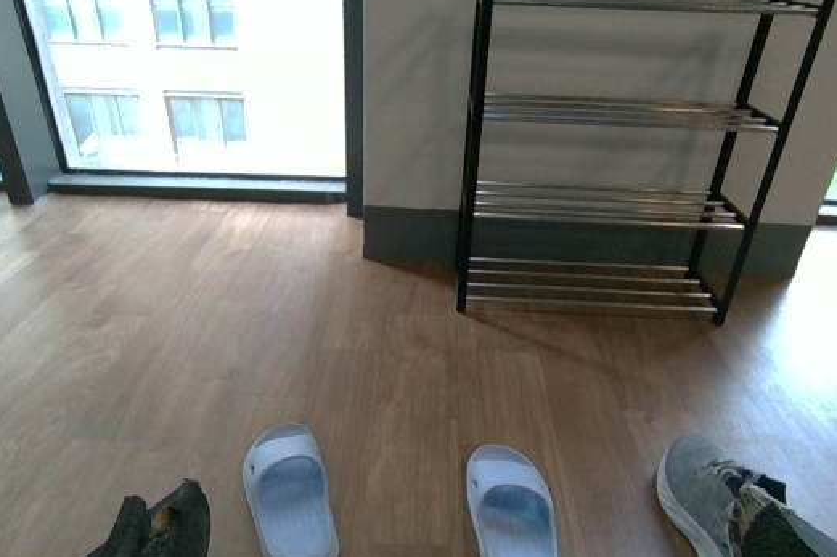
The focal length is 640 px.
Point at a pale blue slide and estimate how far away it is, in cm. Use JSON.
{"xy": [283, 471], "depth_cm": 76.0}
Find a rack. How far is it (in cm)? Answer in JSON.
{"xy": [704, 211], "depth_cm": 126.8}
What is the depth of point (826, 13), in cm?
93.0
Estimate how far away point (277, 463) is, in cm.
76.3
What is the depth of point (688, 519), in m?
0.727
